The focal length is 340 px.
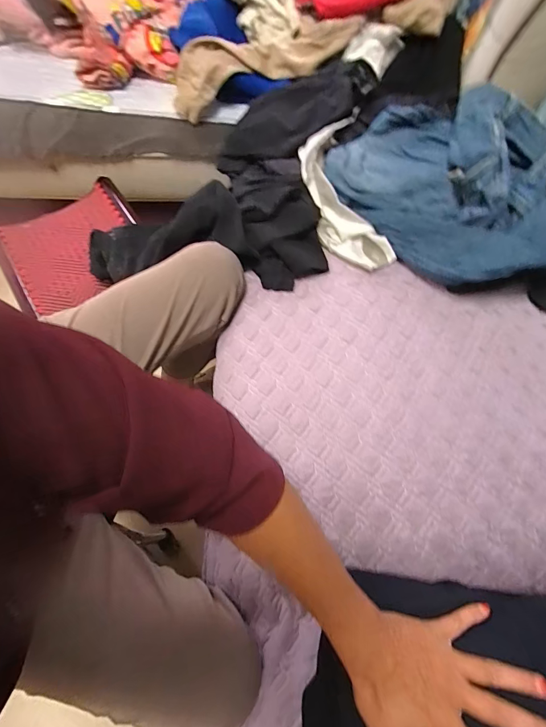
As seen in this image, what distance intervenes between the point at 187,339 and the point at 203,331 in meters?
0.029

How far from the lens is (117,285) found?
1.726 ft

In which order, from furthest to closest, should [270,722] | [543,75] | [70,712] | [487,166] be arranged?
1. [70,712]
2. [543,75]
3. [487,166]
4. [270,722]

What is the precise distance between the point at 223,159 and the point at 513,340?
0.649 meters

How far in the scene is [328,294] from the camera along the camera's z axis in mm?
555

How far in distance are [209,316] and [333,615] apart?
1.393 ft

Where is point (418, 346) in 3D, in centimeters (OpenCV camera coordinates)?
(21.3, -2.4, 49.9)

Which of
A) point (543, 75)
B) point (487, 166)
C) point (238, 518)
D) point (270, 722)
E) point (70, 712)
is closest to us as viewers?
point (238, 518)

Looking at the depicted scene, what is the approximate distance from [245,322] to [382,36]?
2.245 ft

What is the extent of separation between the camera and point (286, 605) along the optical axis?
1.369ft

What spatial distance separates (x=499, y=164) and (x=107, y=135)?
0.787 meters

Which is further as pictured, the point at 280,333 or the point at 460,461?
the point at 280,333

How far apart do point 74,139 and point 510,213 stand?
889 mm

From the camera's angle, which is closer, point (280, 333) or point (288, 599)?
point (288, 599)

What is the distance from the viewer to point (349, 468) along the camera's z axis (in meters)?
0.443

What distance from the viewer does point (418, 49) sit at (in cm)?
72.3

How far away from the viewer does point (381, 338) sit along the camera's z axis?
0.509 meters

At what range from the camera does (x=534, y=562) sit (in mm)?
388

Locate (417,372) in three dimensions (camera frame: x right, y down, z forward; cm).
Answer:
(20.5, 1.4, 48.3)

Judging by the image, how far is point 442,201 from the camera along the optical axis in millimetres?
508

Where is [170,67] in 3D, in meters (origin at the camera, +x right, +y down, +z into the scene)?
(-0.232, -0.672, 0.801)

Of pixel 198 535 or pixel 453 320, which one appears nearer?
pixel 453 320

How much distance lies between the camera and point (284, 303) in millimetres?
569
